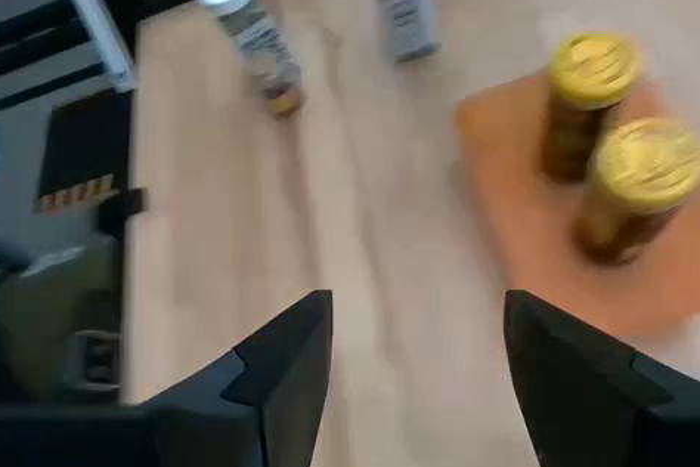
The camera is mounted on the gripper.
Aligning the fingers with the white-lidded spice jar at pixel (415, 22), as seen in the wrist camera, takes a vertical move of 7 cm up.
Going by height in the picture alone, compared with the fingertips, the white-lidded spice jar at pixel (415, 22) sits higher.
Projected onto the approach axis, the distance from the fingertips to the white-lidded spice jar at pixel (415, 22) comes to 35 cm.
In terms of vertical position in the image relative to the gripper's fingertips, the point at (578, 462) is further down.
